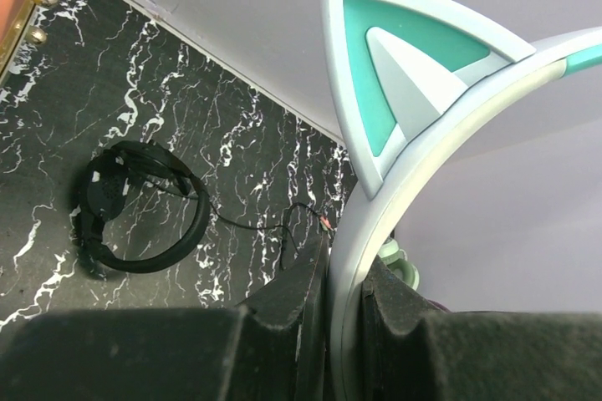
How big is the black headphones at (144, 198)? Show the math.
Actual span ≈ 17.2 cm
Endpoints: (144, 143), (144, 272)
Span in the image = 272 − 143 = 129 px
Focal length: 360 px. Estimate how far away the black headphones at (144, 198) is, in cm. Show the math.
Distance from the camera = focal length × actual span / span in the image = 360 × 17.2 / 129 = 48.0 cm
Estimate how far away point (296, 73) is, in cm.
76.0
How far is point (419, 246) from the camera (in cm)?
99.9
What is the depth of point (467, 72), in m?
0.089
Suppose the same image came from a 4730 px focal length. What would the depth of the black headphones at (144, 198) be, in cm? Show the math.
Distance from the camera = focal length × actual span / span in the image = 4730 × 17.2 / 129 = 630.7 cm
